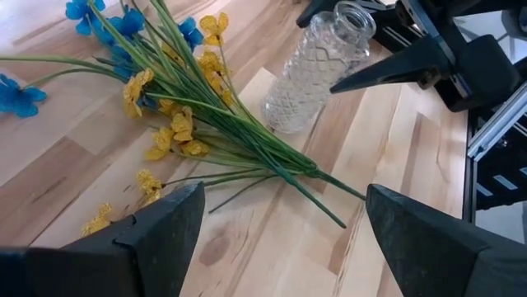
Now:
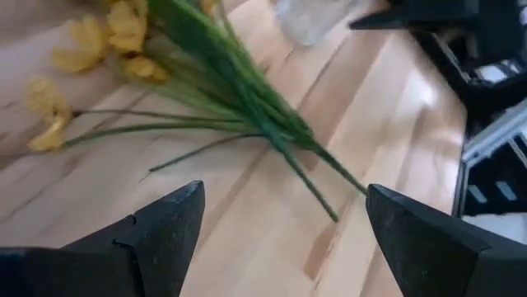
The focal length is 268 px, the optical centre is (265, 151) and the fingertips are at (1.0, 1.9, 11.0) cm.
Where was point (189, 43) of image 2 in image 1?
[220, 126]
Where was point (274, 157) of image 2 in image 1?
[291, 188]
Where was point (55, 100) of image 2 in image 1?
[155, 183]
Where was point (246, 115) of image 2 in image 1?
[264, 163]
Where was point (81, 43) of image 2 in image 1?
[160, 143]
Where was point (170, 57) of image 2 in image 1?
[209, 136]
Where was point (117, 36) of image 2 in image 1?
[177, 134]
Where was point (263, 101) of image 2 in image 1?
[274, 151]
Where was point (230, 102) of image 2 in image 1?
[252, 157]
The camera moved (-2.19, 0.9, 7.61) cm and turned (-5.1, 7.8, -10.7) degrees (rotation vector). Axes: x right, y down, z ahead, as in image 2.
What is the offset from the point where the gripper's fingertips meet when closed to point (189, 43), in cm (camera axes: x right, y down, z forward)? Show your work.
Same point in image 1: (220, 126)
Lens distortion: small
Without the rotation = (220, 126) rotated by (5.1, -7.8, 10.7) degrees = (189, 89)
Disparity in y = 89 - 43 = 46 px
Pixels from centre = 89 - 151 = -62 px
Depth = (focal length × move down - pixels from centre × move ahead) / disparity = (268 × 0.9 - (-62) × 7.61) / 46 = (241.2 - (-471.82)) / 46 = 713.02 / 46 = 15.5 cm
Right of the camera = (x - centre x) × depth / focal length = (189 - 265) × 15.5 / 268 = -4.4 cm
Down from the camera = (y - centre y) × depth / focal length = (43 - 151) × 15.5 / 268 = -6.2 cm
Offset = (right, down, depth) - fingertips = (-4.4, -6.2, 15.5) - (1.0, 1.9, 11.0) = (-5.4, -8.1, 4.5) cm
Would closing now pinch that exact spot? no
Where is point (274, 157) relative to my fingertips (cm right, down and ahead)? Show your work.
Same point in image 1: (291, 188)
Lens distortion: small
Without the rotation = (291, 188) rotated by (5.1, -7.8, 10.7) degrees = (250, 165)
Disparity in x = 250 - 274 = -24 px
Pixels from centre = 250 - 265 = -15 px
Depth = (focal length × move right - pixels from centre × move ahead) / disparity = (268 × (-2.19) - (-15) × 7.61) / (-24) = (-586.92 - (-114.15)) / (-24) = -472.77 / (-24) = 19.7 cm
Right of the camera = (x - centre x) × depth / focal length = (274 - 265) × 19.7 / 268 = 0.7 cm
Down from the camera = (y - centre y) × depth / focal length = (157 - 151) × 19.7 / 268 = 0.4 cm
Offset = (right, down, depth) - fingertips = (0.7, 0.4, 19.7) - (1.0, 1.9, 11.0) = (-0.3, -1.5, 8.7) cm
Would closing now pinch that exact spot? no
